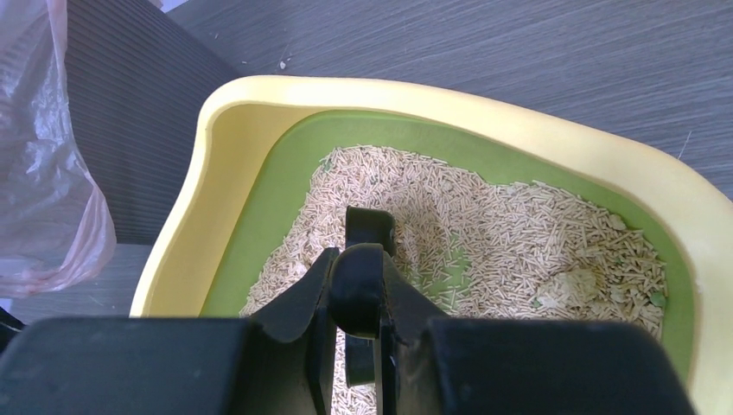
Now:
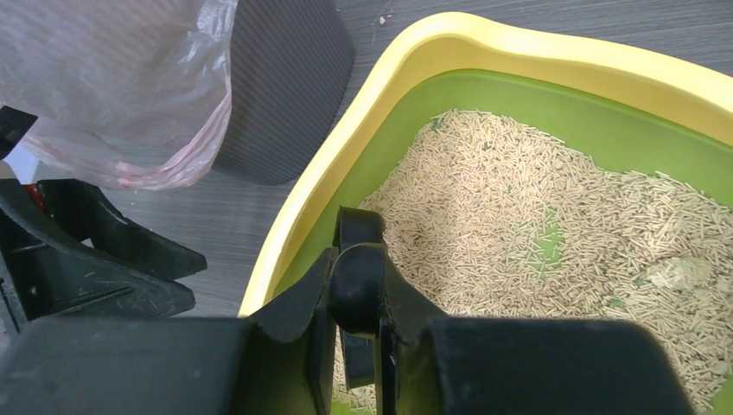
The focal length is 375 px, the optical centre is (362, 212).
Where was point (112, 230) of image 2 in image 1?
hidden
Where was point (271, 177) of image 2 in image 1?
hidden
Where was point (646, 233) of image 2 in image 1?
[535, 248]
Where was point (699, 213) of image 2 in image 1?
[580, 220]
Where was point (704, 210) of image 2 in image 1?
[583, 216]
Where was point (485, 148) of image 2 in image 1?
[373, 182]
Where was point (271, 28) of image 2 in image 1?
[138, 110]
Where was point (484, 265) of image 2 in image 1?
hidden
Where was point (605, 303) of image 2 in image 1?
hidden
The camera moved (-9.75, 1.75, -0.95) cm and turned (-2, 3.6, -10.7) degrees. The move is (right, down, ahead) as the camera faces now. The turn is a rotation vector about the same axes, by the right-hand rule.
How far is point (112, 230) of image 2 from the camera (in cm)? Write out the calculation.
In image 1: hidden, so can't triangulate
Depth: about 29.3 cm
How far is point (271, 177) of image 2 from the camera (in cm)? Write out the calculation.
In image 1: hidden, so can't triangulate
Depth: about 37.3 cm
